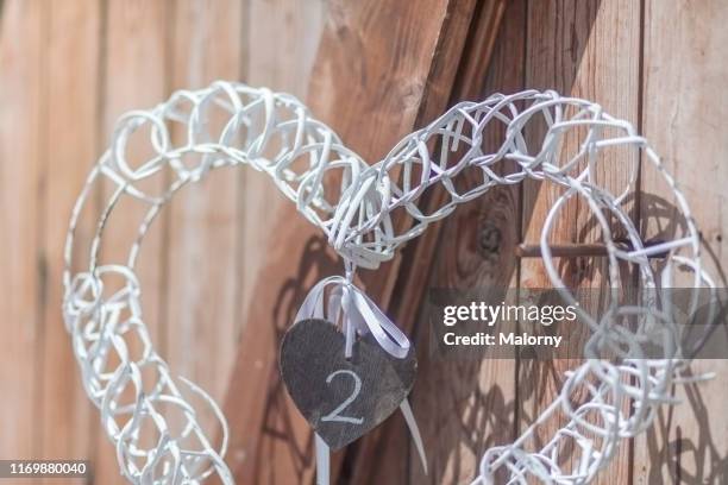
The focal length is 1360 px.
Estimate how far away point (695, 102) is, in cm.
83.5
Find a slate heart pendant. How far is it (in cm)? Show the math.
Position in the image: (341, 380)
Edges: (281, 348), (396, 409)
Apparent span = sqrt((396 - 281)**2 + (409 - 348)**2) = 130 px
Actual span ~ 7.5 cm
Distance = focal length * actual span / apparent span = 1360 * 7.5 / 130 = 78.5 cm
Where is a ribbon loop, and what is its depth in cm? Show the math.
Position in the image: (353, 315)
Edges: (311, 290), (409, 347)
Apparent span = sqrt((409 - 311)**2 + (347 - 290)**2) = 113 px
Actual span ~ 6.6 cm
Distance = focal length * actual span / apparent span = 1360 * 6.6 / 113 = 79.4 cm
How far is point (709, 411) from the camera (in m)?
0.827
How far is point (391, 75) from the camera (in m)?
0.940
